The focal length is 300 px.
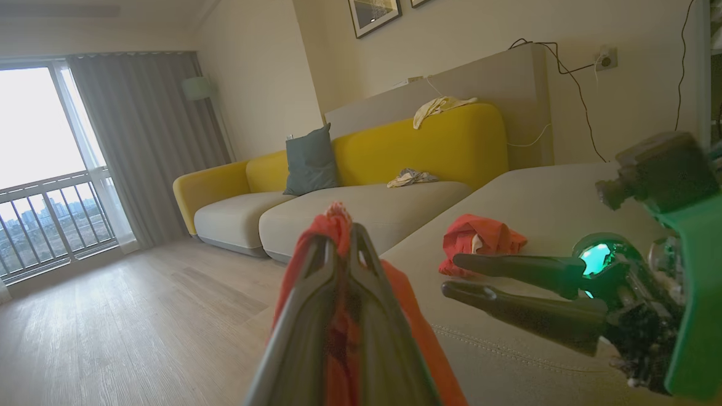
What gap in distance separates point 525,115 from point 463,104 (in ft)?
0.952

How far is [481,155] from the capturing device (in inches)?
54.43

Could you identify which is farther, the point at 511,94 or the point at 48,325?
the point at 48,325

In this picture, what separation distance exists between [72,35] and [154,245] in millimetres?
2113

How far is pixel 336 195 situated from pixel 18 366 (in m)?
1.715

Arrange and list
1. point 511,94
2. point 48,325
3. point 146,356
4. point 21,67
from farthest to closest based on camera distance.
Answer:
point 21,67 → point 48,325 → point 511,94 → point 146,356

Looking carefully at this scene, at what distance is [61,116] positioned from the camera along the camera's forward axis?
2.597 metres

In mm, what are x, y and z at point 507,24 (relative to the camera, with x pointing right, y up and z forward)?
(777, 949, 1587)

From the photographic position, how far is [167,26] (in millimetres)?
3091

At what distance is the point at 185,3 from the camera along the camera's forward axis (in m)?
2.846

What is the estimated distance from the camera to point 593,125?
1.450 meters

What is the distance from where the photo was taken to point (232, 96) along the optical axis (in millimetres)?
3222

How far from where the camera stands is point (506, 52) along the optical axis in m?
1.409

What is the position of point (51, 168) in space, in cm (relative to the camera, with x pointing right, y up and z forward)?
(-282.8, 31.0, 255.4)

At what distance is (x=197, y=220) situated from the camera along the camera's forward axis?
8.237 feet

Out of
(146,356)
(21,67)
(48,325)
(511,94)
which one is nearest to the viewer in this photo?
(146,356)

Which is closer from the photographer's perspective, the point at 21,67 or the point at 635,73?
the point at 635,73

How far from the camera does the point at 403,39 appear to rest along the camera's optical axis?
202.1cm

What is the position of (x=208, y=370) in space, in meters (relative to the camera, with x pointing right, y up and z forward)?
(-0.530, -0.581, 1.028)

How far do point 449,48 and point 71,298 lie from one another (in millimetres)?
3131

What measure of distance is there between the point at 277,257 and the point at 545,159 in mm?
1497

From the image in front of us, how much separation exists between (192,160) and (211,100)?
76.1cm
